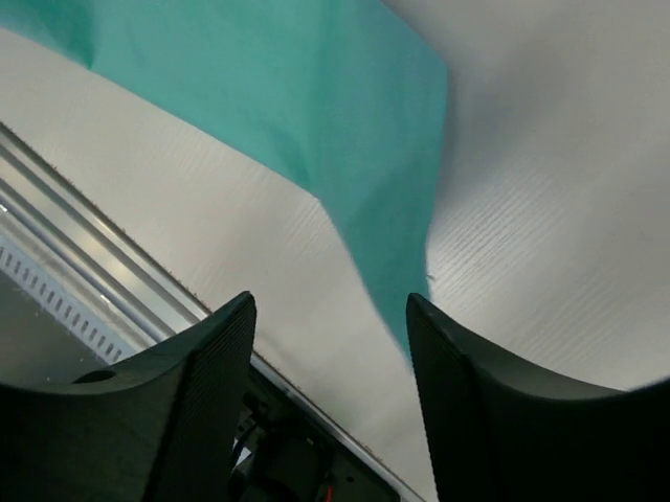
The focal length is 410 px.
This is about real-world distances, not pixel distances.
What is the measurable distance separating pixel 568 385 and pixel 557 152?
22.2 centimetres

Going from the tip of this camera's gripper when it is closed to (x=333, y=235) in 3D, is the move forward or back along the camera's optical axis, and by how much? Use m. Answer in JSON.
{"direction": "forward", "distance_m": 0.156}

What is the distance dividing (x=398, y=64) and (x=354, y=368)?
0.229 metres

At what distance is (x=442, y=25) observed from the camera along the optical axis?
0.245 metres

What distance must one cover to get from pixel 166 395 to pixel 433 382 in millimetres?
65

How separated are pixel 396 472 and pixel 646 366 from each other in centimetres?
21.2

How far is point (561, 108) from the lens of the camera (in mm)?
242

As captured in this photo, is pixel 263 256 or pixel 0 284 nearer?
pixel 263 256

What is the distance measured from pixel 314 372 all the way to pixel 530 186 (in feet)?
0.723

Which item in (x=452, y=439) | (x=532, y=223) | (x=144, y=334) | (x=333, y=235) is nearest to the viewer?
(x=452, y=439)

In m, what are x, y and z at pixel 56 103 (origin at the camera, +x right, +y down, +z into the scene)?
(-0.231, -0.122, 0.334)

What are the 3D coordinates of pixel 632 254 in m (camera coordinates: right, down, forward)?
(0.187, 0.003, 0.256)

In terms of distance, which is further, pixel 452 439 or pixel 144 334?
pixel 144 334

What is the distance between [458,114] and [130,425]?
0.251m

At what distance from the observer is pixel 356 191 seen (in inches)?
11.26

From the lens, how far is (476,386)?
0.072 metres

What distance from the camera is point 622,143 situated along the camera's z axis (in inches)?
9.42

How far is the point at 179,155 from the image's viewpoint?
0.319m

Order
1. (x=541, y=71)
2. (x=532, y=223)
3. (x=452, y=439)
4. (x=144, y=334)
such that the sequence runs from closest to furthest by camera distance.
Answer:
(x=452, y=439)
(x=541, y=71)
(x=532, y=223)
(x=144, y=334)

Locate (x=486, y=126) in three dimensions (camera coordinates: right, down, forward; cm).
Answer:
(9.4, -7.8, 25.6)

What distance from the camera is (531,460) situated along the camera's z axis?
0.058 meters

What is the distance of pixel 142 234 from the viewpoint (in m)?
0.351

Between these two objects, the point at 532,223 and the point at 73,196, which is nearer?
the point at 532,223

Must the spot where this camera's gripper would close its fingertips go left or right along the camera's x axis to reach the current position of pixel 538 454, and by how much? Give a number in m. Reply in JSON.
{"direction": "right", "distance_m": 0.031}

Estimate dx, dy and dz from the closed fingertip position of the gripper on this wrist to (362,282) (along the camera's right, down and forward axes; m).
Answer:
(0.023, 0.006, 0.161)

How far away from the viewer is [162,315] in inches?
14.63

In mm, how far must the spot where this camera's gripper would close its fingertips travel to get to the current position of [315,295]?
176
